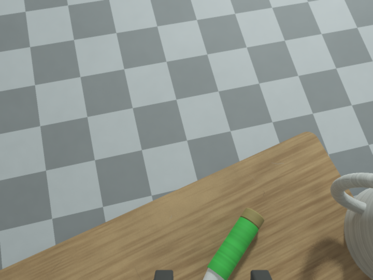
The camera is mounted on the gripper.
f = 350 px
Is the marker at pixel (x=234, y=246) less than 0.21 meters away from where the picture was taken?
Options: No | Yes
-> No
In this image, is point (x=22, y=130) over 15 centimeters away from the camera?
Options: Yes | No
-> Yes
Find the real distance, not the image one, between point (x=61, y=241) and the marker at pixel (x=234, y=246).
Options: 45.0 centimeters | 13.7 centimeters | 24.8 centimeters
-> 13.7 centimeters
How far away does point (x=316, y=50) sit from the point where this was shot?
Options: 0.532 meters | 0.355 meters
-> 0.355 meters
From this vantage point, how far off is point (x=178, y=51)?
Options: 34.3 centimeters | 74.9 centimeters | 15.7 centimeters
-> 34.3 centimeters
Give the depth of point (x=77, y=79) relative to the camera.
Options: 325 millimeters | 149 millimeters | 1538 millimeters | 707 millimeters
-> 325 millimeters
